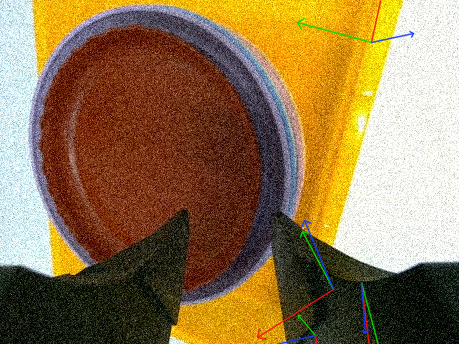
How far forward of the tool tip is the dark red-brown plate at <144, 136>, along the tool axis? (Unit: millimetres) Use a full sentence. Along the tool axis, the dark red-brown plate at <144, 136> sits beyond the tool tip by 69 mm.
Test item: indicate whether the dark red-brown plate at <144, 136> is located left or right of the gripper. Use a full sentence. To reach the dark red-brown plate at <144, 136>, the hand has to go left.
